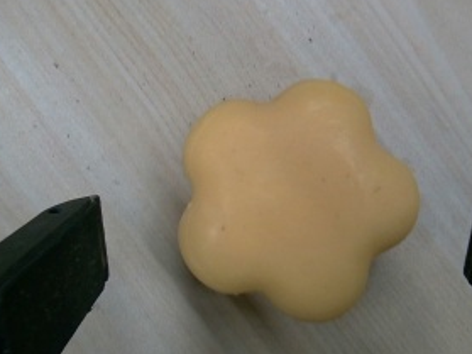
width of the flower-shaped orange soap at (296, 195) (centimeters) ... 5.9
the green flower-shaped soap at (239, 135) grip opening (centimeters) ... not in the image
